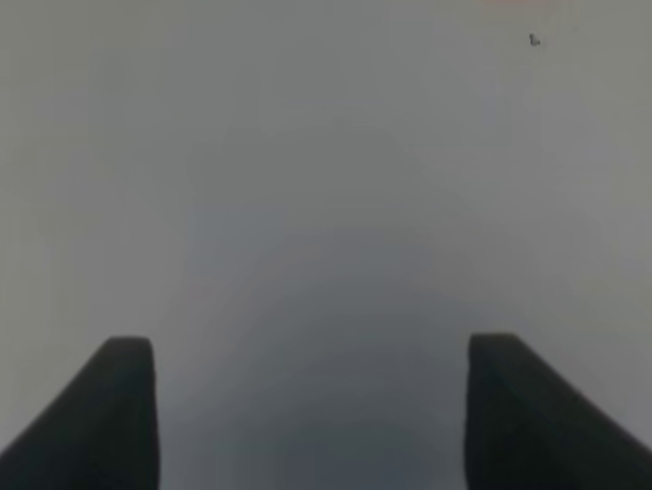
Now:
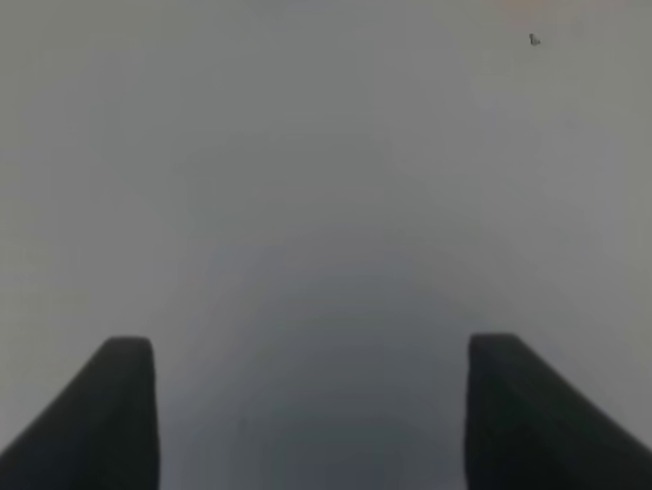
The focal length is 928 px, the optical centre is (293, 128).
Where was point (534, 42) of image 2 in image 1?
[534, 42]
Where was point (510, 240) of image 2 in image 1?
[510, 240]
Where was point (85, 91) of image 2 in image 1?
[85, 92]
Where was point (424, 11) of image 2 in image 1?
[424, 12]
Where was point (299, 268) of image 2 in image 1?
[299, 268]
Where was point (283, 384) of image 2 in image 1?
[283, 385]
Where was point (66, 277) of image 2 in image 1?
[67, 278]
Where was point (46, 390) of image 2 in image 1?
[47, 391]
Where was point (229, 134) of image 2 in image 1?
[229, 135]
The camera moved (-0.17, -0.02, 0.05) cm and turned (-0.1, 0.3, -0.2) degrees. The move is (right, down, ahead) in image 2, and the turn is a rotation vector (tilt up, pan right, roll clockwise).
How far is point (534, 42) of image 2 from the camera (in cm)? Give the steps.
Same point in image 1: (534, 42)
Lens distortion: small
With the camera's turn undone = (534, 42) rotated by (0.1, -0.3, 0.2) degrees = (529, 41)
Shift in x = 529 - 534 = -5 px, too small to triangulate
Depth ~ 35.2 cm
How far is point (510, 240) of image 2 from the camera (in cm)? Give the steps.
Same point in image 1: (510, 240)
Lens distortion: small
With the camera's turn undone = (510, 240) rotated by (0.1, -0.3, 0.2) degrees = (504, 239)
Shift in x = 504 - 510 = -6 px, too small to triangulate
Depth ~ 30.7 cm
